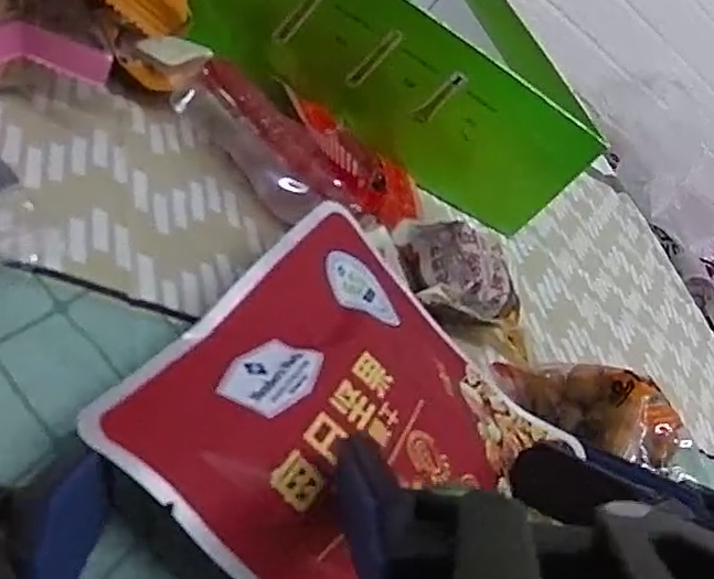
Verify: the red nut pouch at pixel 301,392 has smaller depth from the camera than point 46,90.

yes

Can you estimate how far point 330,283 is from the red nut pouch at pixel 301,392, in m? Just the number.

0.045

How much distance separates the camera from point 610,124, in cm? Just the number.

116.6

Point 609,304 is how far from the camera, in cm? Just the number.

45.1

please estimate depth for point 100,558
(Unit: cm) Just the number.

14.7

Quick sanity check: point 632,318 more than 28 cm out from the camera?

yes

